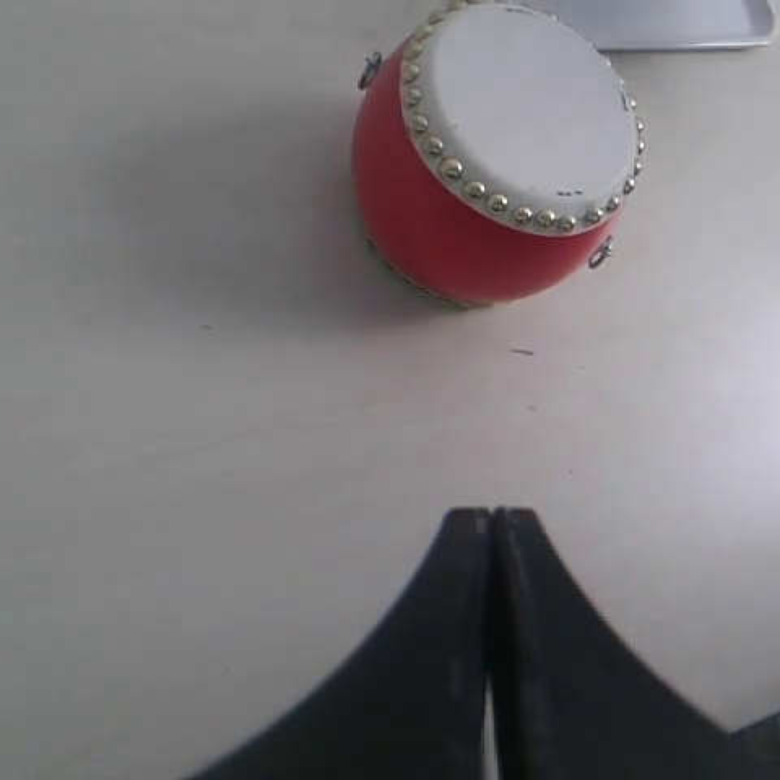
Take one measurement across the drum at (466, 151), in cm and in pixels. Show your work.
True size ≈ 13.4 cm
Opposite edges: (353, 136), (637, 174)
Size in pixels = √((637 - 353)² + (174 - 136)²) = 287 px
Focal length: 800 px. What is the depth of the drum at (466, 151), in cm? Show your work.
Depth = focal length · true size / size in pixels = 800 · 13.4 / 287 = 37.4 cm
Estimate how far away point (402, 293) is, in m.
0.42
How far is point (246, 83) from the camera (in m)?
0.43
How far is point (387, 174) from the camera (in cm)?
36.3
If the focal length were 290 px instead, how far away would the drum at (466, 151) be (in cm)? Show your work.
Depth = focal length · true size / size in pixels = 290 · 13.4 / 287 = 13.5 cm
